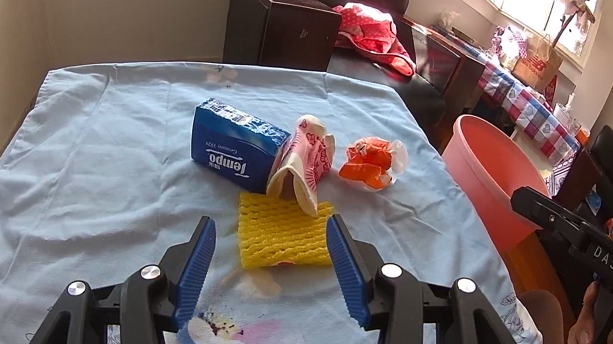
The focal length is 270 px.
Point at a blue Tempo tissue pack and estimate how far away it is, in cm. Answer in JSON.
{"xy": [235, 143], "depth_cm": 19.3}
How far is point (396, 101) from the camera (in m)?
0.372
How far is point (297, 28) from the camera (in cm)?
55.2
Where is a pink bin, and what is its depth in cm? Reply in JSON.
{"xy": [498, 159], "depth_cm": 35.3}
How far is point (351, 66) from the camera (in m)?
0.790
